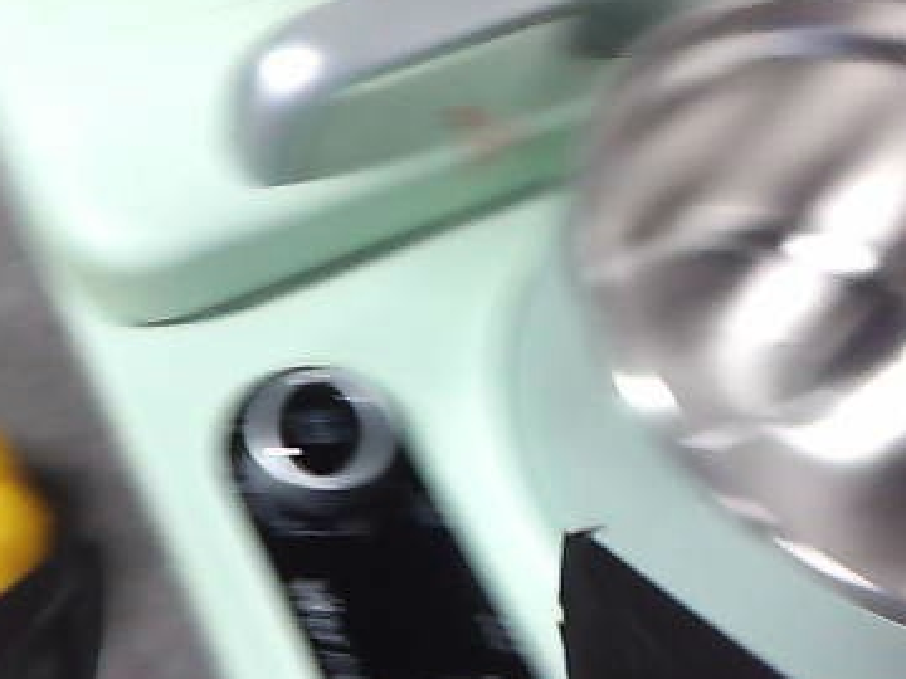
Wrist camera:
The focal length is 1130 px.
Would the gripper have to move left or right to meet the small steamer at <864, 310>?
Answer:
right
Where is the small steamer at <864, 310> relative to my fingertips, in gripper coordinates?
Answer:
right 13.6 cm; down 3.5 cm; forward 16.7 cm
